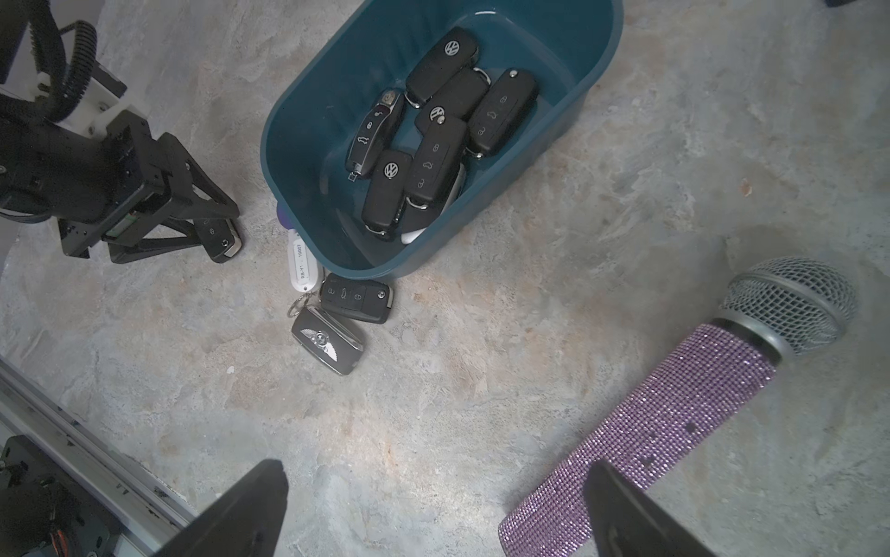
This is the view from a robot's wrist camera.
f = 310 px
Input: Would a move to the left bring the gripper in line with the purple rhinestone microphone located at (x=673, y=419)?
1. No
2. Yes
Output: 1
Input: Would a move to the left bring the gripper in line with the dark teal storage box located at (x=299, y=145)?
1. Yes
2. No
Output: 1
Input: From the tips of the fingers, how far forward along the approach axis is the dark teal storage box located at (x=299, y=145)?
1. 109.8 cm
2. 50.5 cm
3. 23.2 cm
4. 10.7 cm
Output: 3
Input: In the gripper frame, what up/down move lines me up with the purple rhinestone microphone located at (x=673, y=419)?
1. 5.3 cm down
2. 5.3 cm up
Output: 1
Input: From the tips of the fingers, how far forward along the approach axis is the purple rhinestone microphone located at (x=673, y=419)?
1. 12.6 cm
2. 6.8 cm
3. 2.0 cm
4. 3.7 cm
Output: 2
